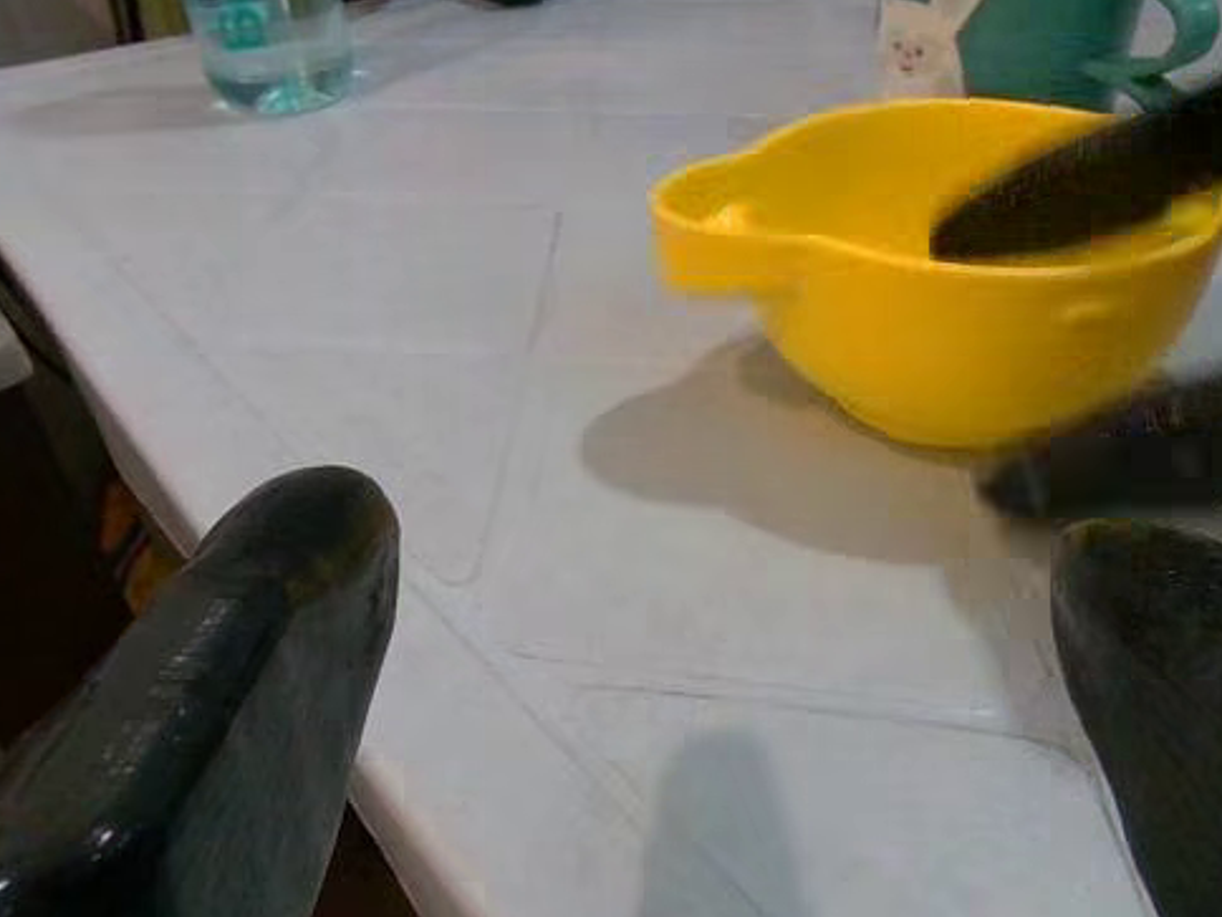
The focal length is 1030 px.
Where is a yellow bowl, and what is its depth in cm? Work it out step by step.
Position in the image: (935, 375)
Edge pixels: (665, 272), (1210, 272)
Size in pixels = 1210 - 665 = 545 px
True size: about 10.7 cm
Distance = focal length * true size / size in pixels = 1030 * 10.7 / 545 = 20.2 cm
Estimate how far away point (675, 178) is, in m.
0.24
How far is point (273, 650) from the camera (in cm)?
6.9
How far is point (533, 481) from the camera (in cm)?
23.0
